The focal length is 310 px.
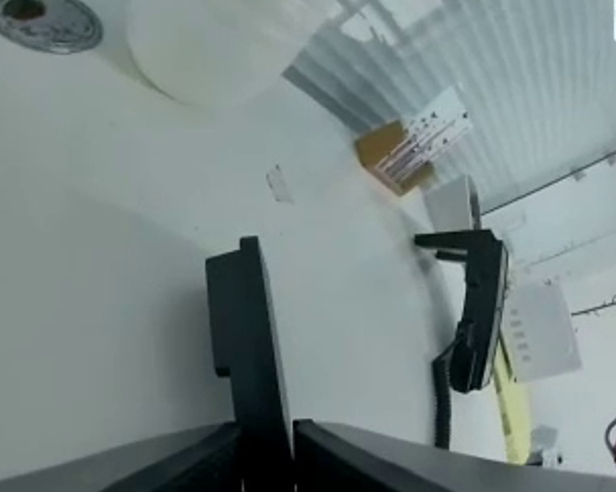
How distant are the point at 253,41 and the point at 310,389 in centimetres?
19.3

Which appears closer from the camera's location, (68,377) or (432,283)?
(68,377)

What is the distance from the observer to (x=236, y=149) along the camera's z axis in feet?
0.641

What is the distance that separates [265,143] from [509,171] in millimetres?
630

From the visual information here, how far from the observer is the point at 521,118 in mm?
474

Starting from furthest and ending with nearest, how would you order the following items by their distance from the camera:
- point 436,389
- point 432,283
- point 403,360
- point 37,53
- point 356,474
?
point 432,283
point 436,389
point 403,360
point 37,53
point 356,474

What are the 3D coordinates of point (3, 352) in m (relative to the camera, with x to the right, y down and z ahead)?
(-0.095, 0.032, 0.065)

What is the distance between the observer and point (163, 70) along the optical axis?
0.480 ft

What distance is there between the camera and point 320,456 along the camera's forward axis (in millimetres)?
78

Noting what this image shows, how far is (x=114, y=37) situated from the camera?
149mm

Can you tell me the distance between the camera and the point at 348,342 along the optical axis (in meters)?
0.207

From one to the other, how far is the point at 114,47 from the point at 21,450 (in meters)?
0.206

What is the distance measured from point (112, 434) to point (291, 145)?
235mm

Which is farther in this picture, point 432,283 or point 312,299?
point 432,283

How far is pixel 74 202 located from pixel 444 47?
415 mm

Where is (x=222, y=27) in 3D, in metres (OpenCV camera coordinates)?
(-0.040, -0.111, 0.135)

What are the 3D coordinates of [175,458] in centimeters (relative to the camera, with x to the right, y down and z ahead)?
(-3.3, 5.6, 6.4)

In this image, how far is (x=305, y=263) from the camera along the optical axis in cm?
20.3

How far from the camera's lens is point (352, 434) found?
0.086m

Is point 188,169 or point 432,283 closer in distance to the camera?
point 188,169

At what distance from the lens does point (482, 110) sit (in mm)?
448

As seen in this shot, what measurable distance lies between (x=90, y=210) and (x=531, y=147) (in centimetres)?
72.1

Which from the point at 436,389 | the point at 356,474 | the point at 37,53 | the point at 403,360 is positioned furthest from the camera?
the point at 436,389
